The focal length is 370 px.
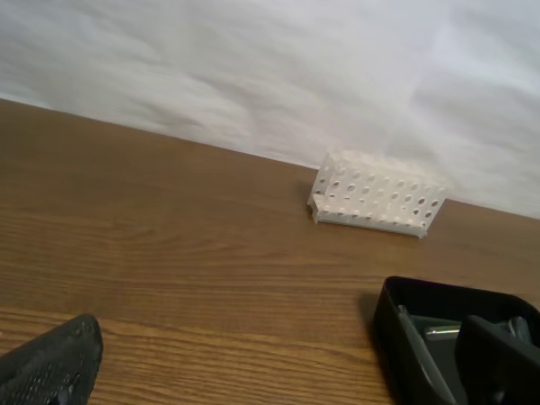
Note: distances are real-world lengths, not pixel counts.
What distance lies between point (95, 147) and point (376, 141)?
0.46 m

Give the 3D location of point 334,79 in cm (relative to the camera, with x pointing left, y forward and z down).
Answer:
(-10.4, 58.5, -19.8)

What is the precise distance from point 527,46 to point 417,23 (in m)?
0.19

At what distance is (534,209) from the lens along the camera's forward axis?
0.75m

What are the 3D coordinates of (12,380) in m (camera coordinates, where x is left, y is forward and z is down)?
(0.049, 0.070, 0.034)

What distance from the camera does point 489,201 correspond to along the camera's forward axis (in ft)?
2.39

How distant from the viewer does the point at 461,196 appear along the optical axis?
0.72m

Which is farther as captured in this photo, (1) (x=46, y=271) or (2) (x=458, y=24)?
(2) (x=458, y=24)

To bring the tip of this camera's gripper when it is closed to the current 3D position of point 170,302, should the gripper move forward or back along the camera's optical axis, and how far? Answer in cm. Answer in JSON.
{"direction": "forward", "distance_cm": 22.8}

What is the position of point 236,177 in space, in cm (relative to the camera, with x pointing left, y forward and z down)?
(5.1, 55.9, -3.9)

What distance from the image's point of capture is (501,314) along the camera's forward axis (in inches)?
15.55

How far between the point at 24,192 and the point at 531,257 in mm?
742

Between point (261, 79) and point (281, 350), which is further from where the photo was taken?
point (261, 79)

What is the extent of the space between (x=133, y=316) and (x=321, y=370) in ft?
0.53

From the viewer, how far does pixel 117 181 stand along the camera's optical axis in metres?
0.47

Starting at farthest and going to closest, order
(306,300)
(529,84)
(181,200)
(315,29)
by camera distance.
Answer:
(529,84)
(315,29)
(181,200)
(306,300)

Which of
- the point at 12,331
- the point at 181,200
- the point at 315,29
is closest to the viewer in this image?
the point at 12,331

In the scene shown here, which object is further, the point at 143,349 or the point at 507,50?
the point at 507,50

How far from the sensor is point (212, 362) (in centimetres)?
28.4

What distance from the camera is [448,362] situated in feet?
1.13

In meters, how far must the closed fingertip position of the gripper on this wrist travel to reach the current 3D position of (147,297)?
0.26

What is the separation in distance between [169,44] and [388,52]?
0.34m

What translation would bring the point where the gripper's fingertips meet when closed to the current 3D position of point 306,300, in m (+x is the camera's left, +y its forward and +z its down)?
(-0.036, 0.274, 0.064)

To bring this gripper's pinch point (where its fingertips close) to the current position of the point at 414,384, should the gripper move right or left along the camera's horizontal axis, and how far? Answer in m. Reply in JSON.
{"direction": "right", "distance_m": 0.108}

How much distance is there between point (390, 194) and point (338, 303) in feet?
0.62

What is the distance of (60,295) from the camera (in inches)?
11.87

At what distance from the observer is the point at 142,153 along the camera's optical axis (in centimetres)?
54.6
